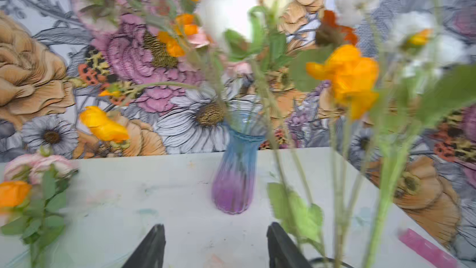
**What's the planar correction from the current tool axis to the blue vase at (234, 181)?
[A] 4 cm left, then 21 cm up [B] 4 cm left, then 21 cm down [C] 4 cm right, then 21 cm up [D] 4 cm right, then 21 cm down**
[D]

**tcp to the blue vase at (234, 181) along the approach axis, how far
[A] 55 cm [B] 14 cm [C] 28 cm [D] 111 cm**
[C]

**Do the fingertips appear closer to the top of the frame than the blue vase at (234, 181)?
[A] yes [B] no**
[B]

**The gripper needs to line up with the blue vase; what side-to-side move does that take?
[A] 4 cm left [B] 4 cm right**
[B]

